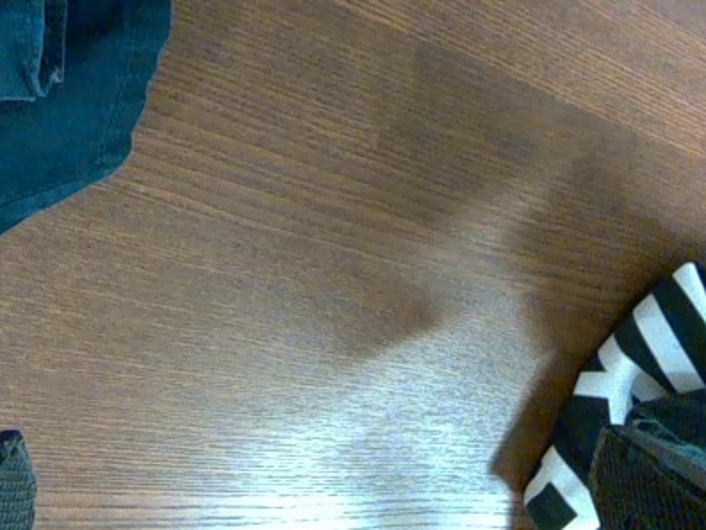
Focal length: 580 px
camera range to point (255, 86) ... 241 mm
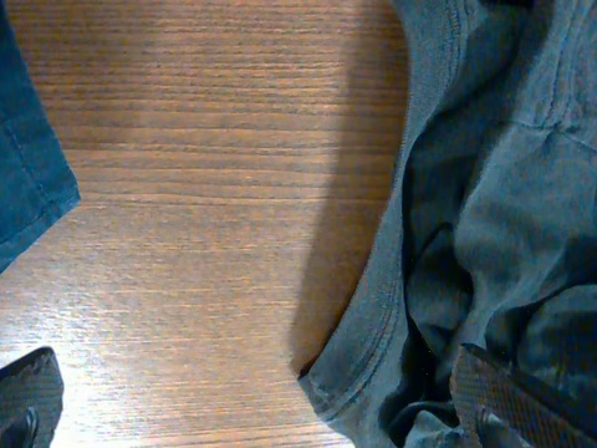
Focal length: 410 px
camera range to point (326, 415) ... 230 mm
